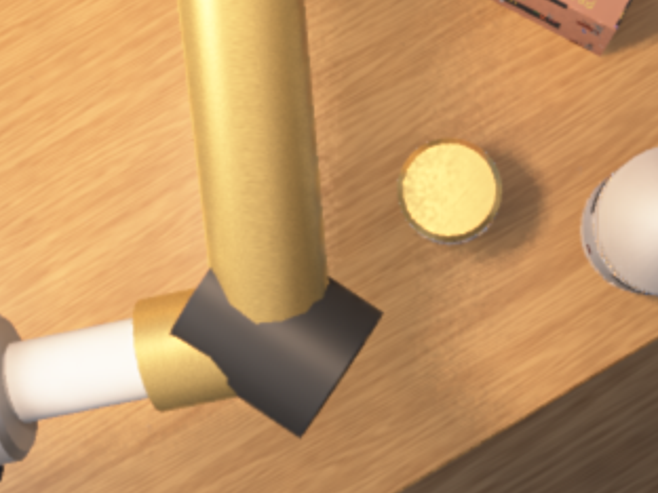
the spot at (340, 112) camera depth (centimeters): 155
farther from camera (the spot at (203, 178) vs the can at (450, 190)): can at (450, 190)
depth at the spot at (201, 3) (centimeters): 109
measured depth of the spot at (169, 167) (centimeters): 156
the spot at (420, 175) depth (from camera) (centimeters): 142
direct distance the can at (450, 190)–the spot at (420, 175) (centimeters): 2
